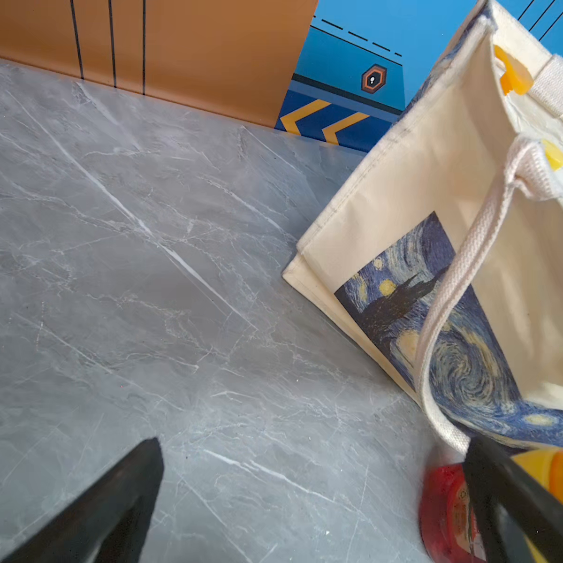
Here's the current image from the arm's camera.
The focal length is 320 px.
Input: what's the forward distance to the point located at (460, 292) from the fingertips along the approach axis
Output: 10.2 cm.
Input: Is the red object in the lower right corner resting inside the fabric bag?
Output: No, it is outside the bag.
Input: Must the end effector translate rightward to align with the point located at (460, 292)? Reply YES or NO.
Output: YES.
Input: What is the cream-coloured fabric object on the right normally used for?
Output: Carrying items
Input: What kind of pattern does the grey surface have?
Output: A marble-like pattern with pale veins
